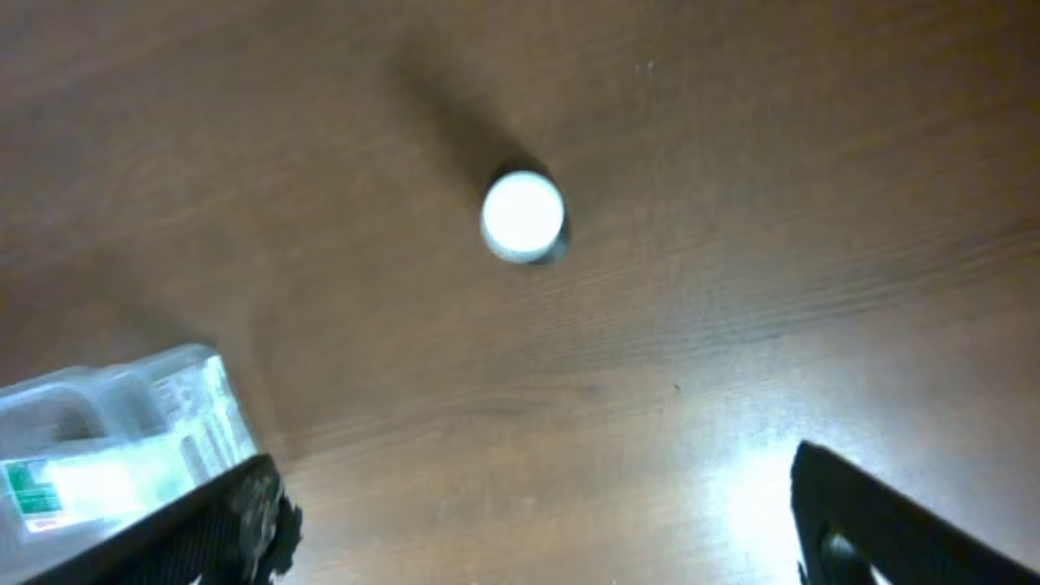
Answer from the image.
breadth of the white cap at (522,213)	3.1 centimeters.
